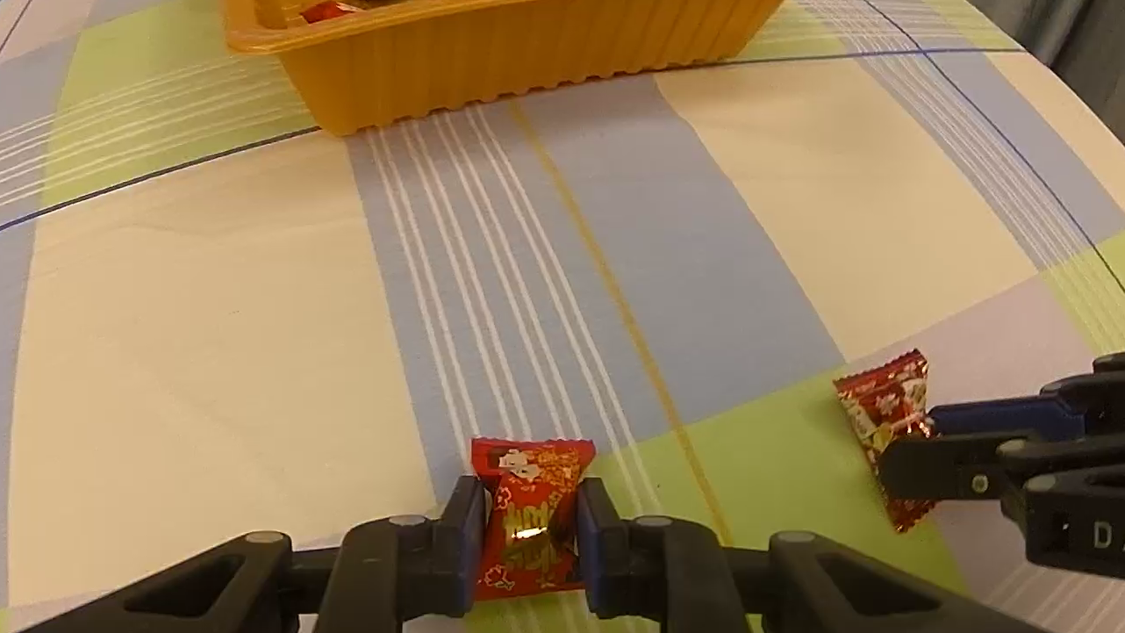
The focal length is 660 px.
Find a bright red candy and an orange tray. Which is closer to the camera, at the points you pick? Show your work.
Bright red candy: at (528, 524), depth: about 14.8 cm
Orange tray: at (550, 39), depth: about 24.8 cm
Compare the depths: 14.8 < 24.8
Answer: bright red candy
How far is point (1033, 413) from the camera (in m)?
0.156
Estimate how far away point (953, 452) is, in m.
0.153
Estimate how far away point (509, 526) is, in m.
0.147
